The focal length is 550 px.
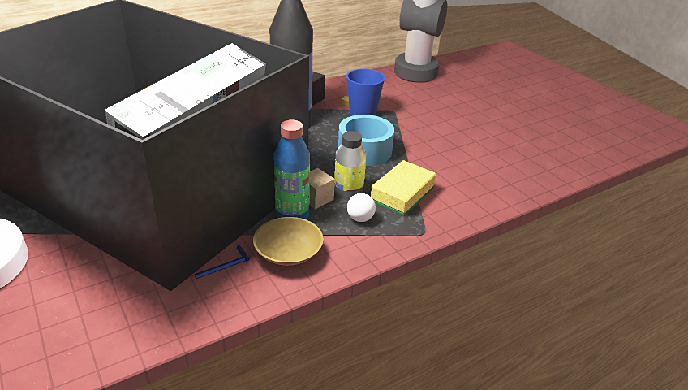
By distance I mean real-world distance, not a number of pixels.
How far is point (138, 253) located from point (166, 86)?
0.214 m

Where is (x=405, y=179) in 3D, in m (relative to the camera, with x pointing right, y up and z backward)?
(0.097, 0.024, -0.881)

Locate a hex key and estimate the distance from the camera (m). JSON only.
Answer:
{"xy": [225, 265], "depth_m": 0.745}

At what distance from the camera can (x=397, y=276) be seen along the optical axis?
0.782 m

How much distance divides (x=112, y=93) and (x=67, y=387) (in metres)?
0.579

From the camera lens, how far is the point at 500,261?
6.821ft

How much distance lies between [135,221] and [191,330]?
0.147 meters

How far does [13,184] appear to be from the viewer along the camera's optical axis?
822mm

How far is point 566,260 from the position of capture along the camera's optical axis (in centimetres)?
210.0

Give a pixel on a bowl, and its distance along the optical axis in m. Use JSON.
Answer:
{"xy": [288, 240], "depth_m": 0.791}

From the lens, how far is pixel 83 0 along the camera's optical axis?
1.167m

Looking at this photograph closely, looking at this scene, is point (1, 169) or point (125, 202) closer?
point (125, 202)

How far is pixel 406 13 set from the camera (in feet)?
3.910

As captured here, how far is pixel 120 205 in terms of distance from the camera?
0.671 meters

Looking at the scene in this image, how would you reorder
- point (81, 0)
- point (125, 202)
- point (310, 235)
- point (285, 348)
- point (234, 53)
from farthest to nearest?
point (285, 348) > point (81, 0) > point (310, 235) > point (234, 53) > point (125, 202)

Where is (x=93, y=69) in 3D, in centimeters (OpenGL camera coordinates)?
(-43.1, 21.6, -95.3)

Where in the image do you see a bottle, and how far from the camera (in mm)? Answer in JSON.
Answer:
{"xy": [292, 172], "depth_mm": 775}

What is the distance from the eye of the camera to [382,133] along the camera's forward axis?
3.311 ft

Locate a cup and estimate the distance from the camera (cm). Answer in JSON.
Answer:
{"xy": [363, 93], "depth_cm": 105.3}

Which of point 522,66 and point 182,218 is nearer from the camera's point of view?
point 182,218

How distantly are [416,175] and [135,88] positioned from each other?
558 mm
